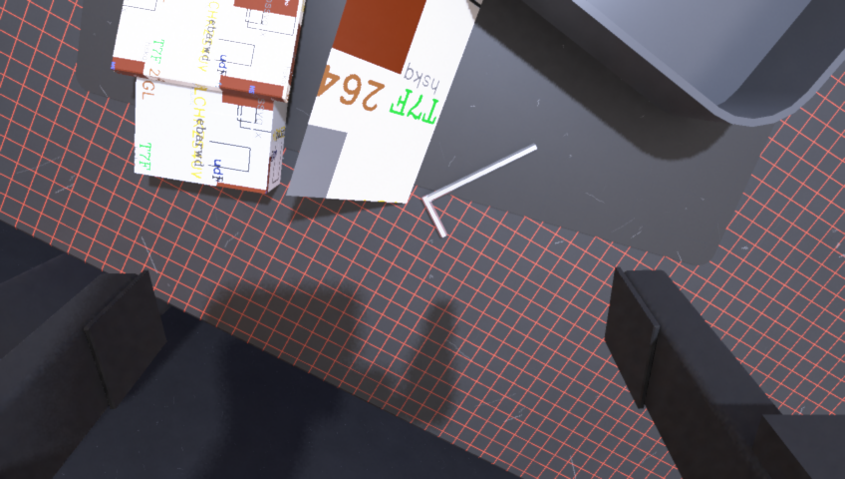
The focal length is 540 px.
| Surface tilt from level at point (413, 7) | 53 deg |
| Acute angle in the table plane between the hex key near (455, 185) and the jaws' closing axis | 26 deg |
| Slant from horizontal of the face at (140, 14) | 20 deg |
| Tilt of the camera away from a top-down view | 16 deg |
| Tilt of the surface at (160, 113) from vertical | 90 deg |
